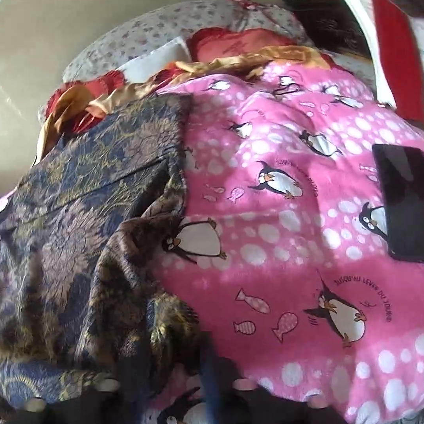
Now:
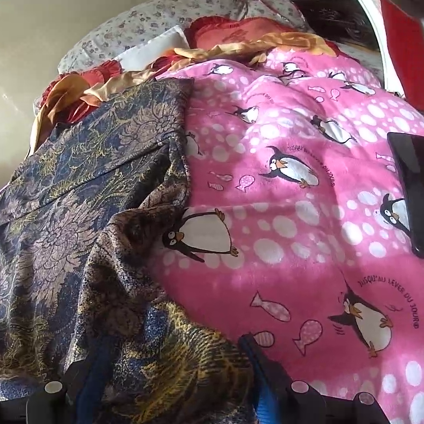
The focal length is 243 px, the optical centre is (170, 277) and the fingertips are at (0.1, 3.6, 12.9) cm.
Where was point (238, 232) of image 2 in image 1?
[227, 238]
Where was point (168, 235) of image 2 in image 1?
[166, 241]
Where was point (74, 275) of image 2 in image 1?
[82, 276]
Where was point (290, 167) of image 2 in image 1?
[277, 180]
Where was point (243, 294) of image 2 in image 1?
[229, 290]
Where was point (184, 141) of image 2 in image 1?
[182, 155]
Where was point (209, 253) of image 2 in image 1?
[201, 256]
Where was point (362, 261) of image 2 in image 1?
[339, 263]
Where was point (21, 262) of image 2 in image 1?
[30, 263]
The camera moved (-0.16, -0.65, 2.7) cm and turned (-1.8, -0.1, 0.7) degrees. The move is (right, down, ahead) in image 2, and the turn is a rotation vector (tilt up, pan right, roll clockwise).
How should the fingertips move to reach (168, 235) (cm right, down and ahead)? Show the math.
Same point in image 1: (166, 241)
Lens distortion: small
With the camera's turn undone = (166, 241) rotated by (1.8, 0.1, -0.7) degrees = (166, 233)
Shift in x = 166 - 168 = -2 px, too small to triangulate
Depth by eye ≈ 17.4 cm
Right of the camera = (x - centre x) * depth / focal length = (168 - 170) * 17.4 / 243 = -0.1 cm
Down from the camera = (y - centre y) * depth / focal length = (235 - 277) * 17.4 / 243 = -3.0 cm
Offset = (right, down, depth) - fingertips = (-0.1, -3.0, 17.4) - (0.1, 3.6, 12.9) = (-0.2, -6.6, 4.5) cm
Is that point where the fingertips would close? no
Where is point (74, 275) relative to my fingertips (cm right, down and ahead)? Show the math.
Same point in image 1: (82, 276)
Lens distortion: small
With the camera's turn undone = (82, 276) rotated by (1.8, 0.1, -0.7) degrees = (82, 269)
Shift in x = 82 - 74 = 8 px, too small to triangulate
Depth by eye ≈ 20.8 cm
Right of the camera ≈ -8.7 cm
Down from the camera ≈ -0.1 cm
Offset = (right, down, depth) - fingertips = (-8.7, -0.1, 20.8) - (0.1, 3.6, 12.9) = (-8.8, -3.7, 7.9) cm
Is that point where the fingertips would close? no
